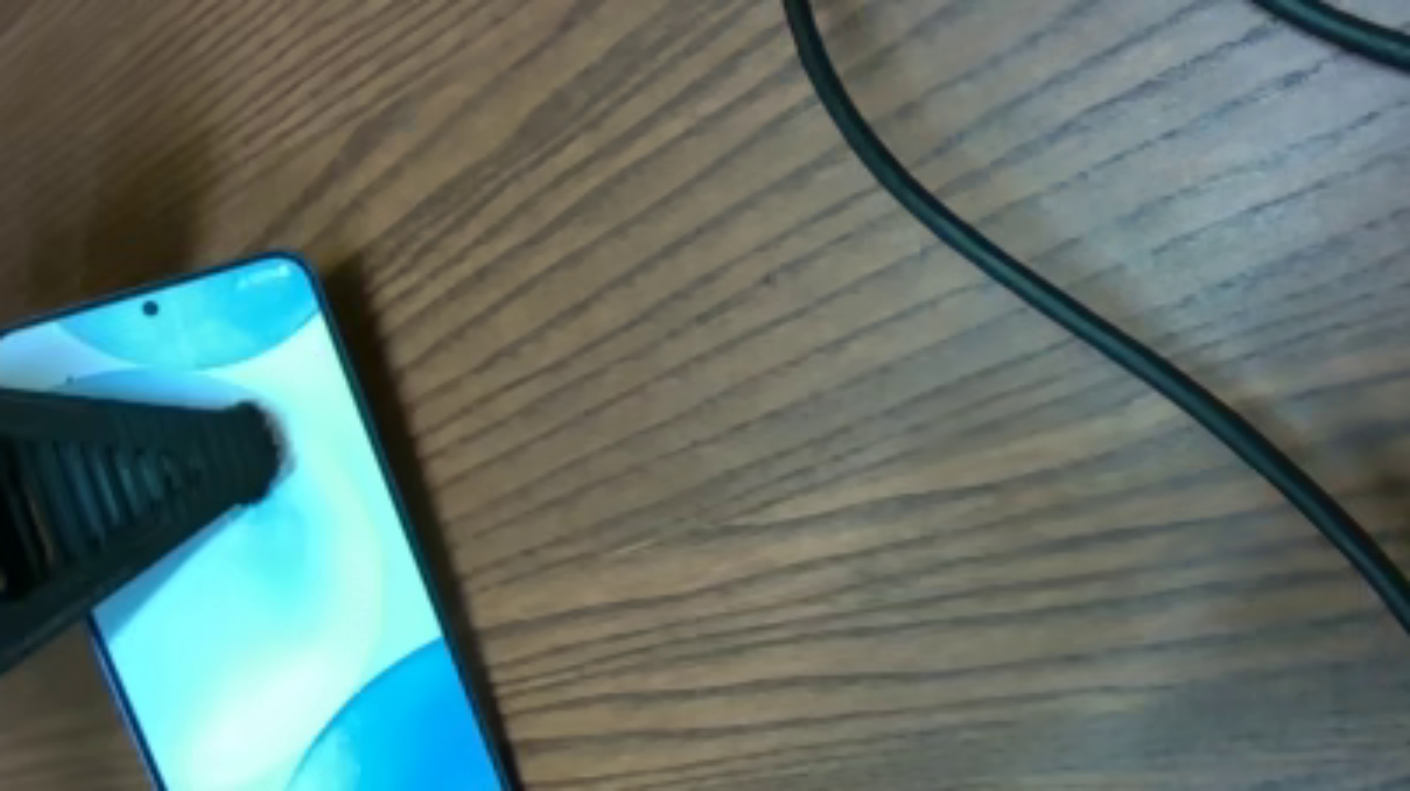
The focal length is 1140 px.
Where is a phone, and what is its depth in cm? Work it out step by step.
Location: (288, 666)
Opposite edges: (104, 658), (411, 531)
Size in pixels = sqrt((411 - 104)**2 + (658 - 531)**2) = 332 px
Real size ~ 7.8 cm
Depth = focal length * real size / size in pixels = 1140 * 7.8 / 332 = 26.8 cm
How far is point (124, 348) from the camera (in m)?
0.263
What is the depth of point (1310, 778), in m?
0.204
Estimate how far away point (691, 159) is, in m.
0.239
